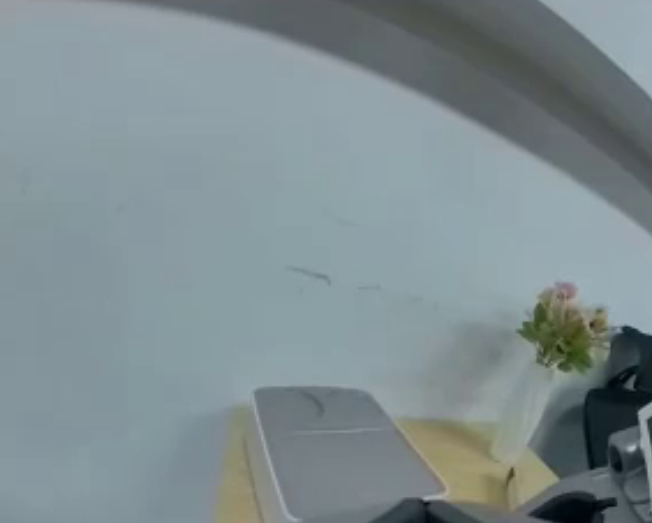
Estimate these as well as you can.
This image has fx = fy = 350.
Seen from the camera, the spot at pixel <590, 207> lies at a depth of 27.1 inches.
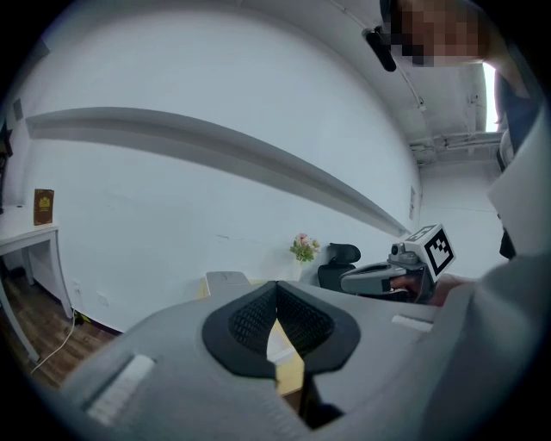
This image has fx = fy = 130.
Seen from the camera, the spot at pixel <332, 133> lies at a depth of 31.5 inches.
